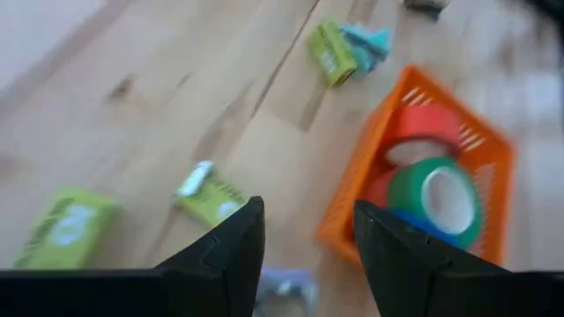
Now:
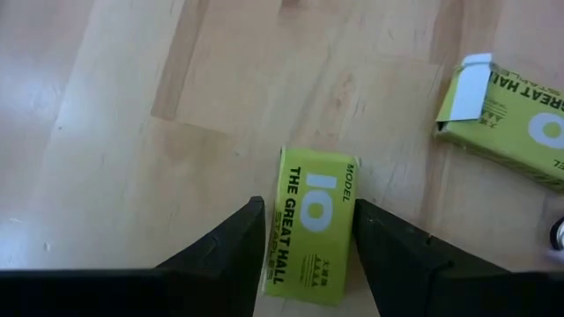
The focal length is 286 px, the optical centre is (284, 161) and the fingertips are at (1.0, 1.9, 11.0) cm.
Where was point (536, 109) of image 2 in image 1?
[225, 200]
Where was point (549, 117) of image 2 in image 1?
[230, 205]
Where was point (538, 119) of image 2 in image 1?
[225, 205]
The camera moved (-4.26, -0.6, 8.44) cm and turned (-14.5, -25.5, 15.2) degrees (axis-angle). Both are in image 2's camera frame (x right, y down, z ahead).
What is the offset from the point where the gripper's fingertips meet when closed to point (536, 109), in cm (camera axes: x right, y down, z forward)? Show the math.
Match in image 1: (225, 200)
Lens distortion: small
Corrected for the turn = (225, 200) rotated by (14.5, 25.5, -15.2) degrees = (356, 124)
Disparity in x = 356 - 536 = -180 px
Pixels from centre = 356 - 284 = 72 px
Depth = (focal length × move right - pixels from centre × move ahead) / disparity = (286 × (-4.26) - 72 × 8.44) / (-180) = (-1218.36 - 607.68) / (-180) = -1826.04 / (-180) = 10.1 cm
Right of the camera = (x - centre x) × depth / focal length = (536 - 284) × 10.1 / 286 = 8.9 cm
Down from the camera = (y - centre y) × depth / focal length = (109 - 161) × 10.1 / 286 = -1.8 cm
Offset = (right, down, depth) - fingertips = (8.9, -1.8, 10.1) - (1.0, 1.9, 11.0) = (7.9, -3.7, -0.9) cm
Between the fingers? no
